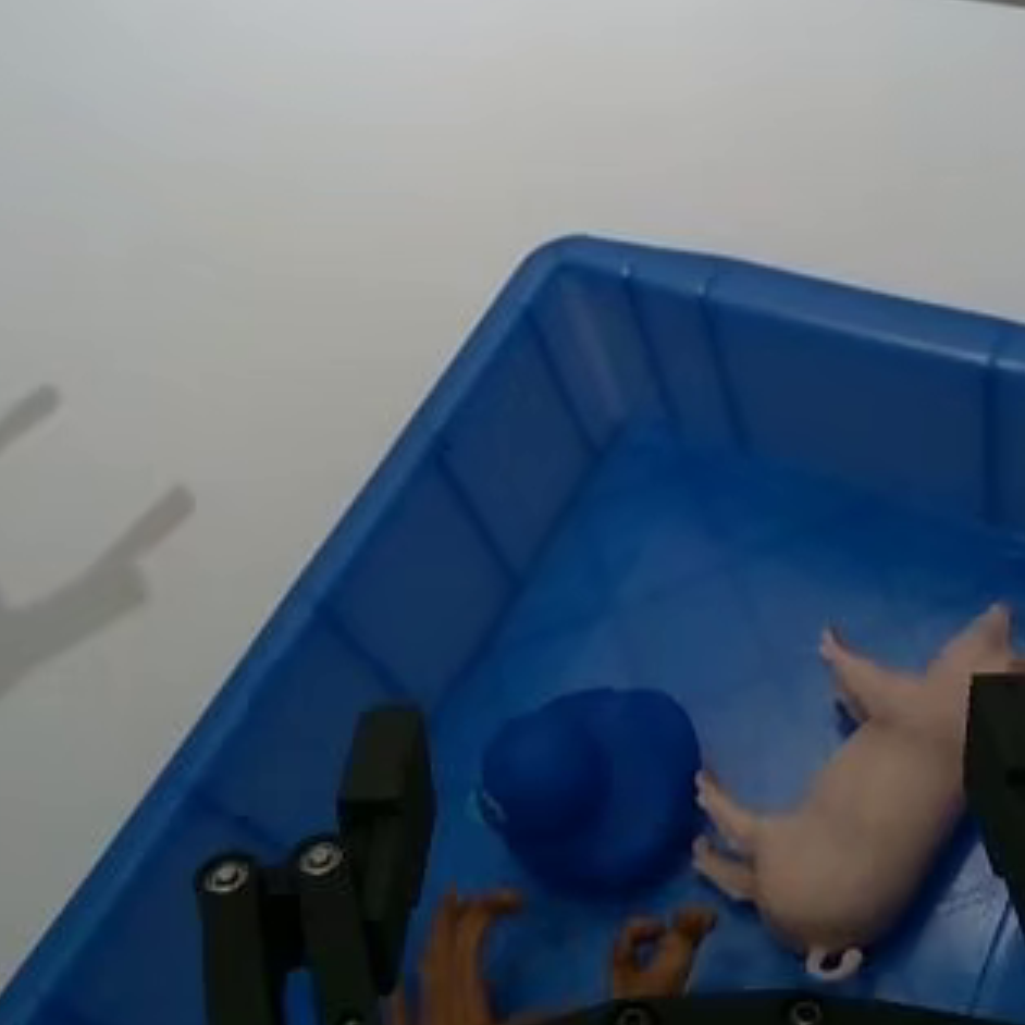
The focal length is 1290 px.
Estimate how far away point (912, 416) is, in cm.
32.0
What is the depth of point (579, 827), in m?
0.298
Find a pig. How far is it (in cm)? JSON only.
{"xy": [830, 869], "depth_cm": 26.9}
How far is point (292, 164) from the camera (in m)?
0.508
